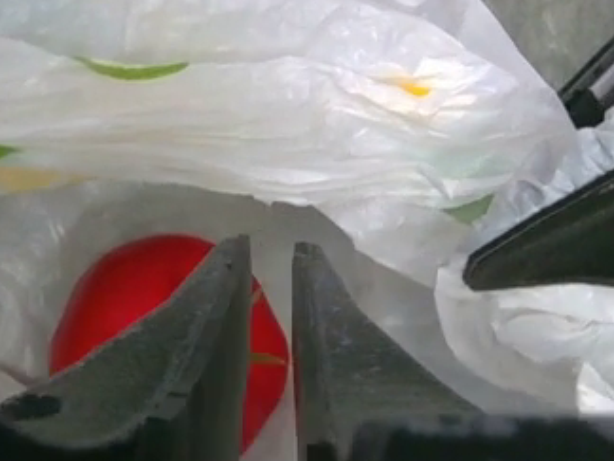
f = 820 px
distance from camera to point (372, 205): 0.220 meters
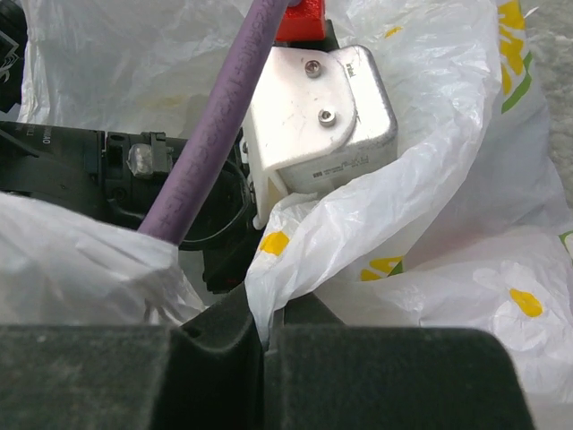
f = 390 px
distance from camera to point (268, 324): 0.083 meters
